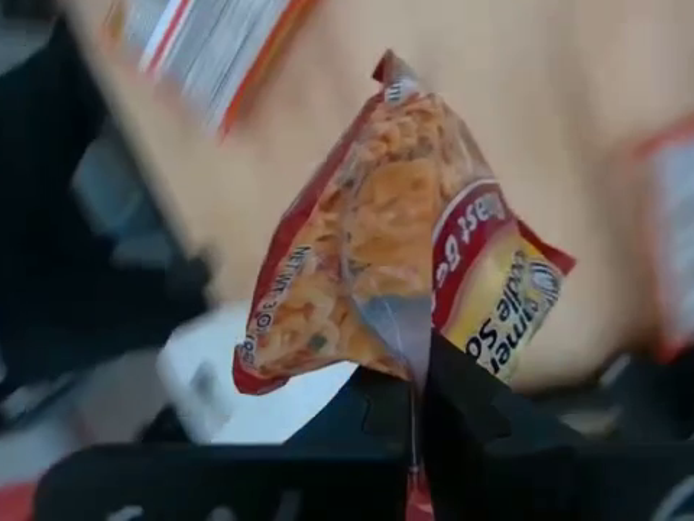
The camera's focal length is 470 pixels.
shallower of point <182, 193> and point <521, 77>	Point <521, 77>.
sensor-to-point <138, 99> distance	40 cm.
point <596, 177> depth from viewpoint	29 cm.
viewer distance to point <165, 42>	32 cm.
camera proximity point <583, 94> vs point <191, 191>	Point <583, 94>.
